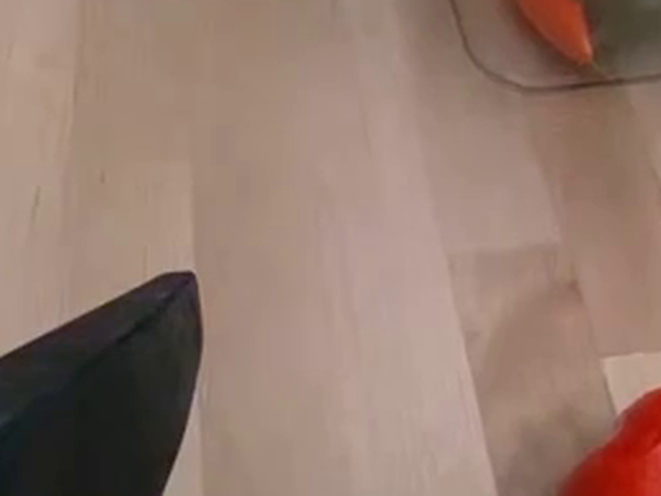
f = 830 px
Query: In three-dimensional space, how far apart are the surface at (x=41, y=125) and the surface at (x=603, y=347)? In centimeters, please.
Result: 23.4 cm
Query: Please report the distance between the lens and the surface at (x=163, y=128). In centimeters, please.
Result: 33.9 cm
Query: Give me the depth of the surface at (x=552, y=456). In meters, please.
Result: 0.276 m
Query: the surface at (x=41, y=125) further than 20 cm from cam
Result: yes
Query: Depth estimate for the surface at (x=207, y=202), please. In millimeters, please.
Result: 322 mm
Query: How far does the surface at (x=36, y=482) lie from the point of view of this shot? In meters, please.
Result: 0.074 m
